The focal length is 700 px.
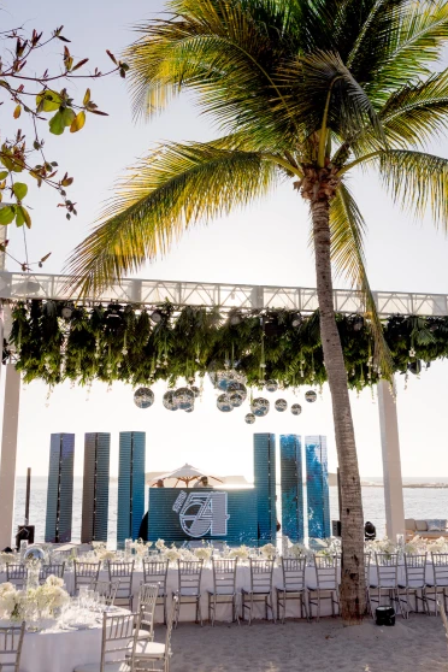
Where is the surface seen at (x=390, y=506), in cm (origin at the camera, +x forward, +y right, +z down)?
(1493, 351, 357)

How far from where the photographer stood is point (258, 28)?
27.0ft

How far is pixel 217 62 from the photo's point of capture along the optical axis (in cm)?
830

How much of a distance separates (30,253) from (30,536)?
13133 millimetres

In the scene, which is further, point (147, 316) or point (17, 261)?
point (147, 316)

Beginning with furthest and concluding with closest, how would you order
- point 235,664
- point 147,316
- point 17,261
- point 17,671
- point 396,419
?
point 396,419 > point 147,316 > point 235,664 > point 17,671 > point 17,261

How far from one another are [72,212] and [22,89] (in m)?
0.43

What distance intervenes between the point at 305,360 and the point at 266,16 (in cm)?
668

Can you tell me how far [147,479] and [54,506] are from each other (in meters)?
5.42

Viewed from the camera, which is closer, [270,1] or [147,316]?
[270,1]

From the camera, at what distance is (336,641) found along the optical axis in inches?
341

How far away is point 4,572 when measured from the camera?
9987mm

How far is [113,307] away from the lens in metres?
12.4

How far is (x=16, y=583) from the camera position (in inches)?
379

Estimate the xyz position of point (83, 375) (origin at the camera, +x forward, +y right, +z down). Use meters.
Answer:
(12.90, -2.55, 0.71)

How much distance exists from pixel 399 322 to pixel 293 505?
5.11m

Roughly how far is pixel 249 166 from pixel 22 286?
17.6 feet

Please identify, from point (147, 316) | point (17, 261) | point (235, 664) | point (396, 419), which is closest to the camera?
point (17, 261)

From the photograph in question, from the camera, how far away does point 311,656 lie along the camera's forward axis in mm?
8027

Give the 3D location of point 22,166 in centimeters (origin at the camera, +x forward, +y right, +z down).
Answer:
(218, -63, -53)

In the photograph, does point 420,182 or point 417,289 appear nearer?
point 420,182

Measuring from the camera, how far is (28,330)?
12.2 m

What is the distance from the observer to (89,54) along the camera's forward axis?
6.61 feet
